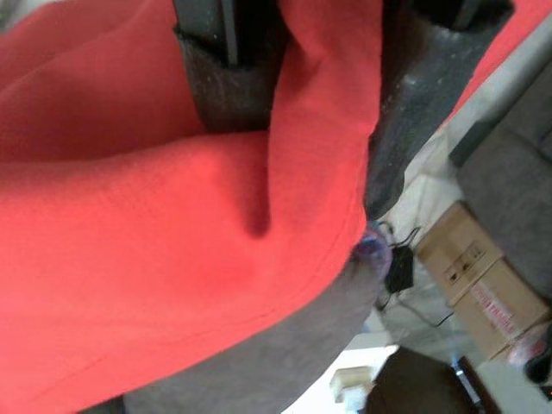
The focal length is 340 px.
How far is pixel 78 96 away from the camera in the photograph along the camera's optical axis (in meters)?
0.08

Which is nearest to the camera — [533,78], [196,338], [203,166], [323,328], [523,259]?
[203,166]

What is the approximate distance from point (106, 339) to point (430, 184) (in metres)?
1.10

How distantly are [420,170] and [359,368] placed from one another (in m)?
0.60

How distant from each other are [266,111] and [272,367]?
447mm

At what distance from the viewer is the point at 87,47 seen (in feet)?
0.30

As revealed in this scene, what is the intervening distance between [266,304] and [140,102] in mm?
52

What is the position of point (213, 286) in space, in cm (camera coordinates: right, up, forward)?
(-1.2, -1.4, 6.4)

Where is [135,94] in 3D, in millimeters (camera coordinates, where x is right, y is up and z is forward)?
(-32, 27, 76)

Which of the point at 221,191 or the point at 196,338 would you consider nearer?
the point at 221,191

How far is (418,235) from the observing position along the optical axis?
1177 millimetres

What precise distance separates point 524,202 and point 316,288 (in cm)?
89.6

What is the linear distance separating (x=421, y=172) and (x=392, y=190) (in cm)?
101.7

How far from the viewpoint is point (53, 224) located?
0.197 feet

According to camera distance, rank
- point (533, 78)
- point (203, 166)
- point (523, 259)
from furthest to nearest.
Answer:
1. point (533, 78)
2. point (523, 259)
3. point (203, 166)

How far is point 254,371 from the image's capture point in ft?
1.48

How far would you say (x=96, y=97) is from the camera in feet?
0.26

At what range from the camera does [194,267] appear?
6.3cm

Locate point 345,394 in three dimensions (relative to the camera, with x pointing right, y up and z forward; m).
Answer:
(0.185, -0.498, 0.921)

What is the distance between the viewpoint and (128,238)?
62 mm

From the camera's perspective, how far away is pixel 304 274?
0.212ft

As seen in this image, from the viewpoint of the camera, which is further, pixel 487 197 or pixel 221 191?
pixel 487 197
